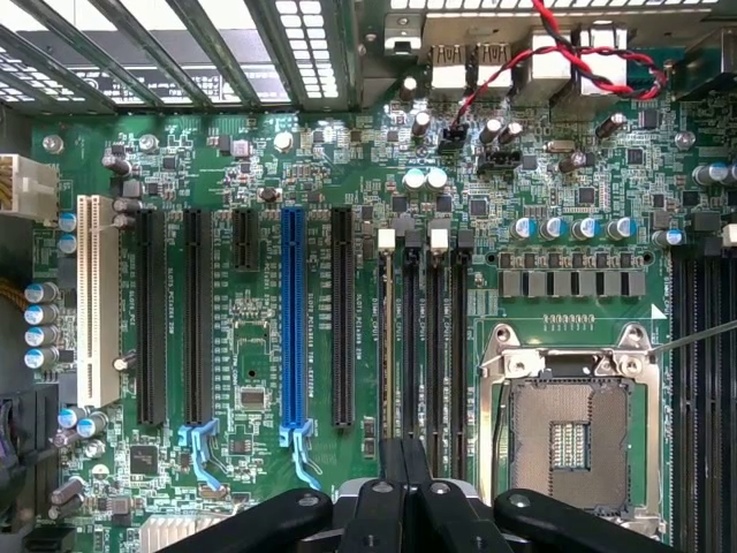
What is the distance between the camera and the empty CPU socket located at (570, 432)?
roughly 7.6 inches
I'm wondering how far the empty CPU socket located at (570, 432) is from the green motherboard located at (260, 346).
roughly 5.4 inches
If I'm looking through this camera, how far away is the green motherboard located at (260, 346)?
roughly 7.7 inches
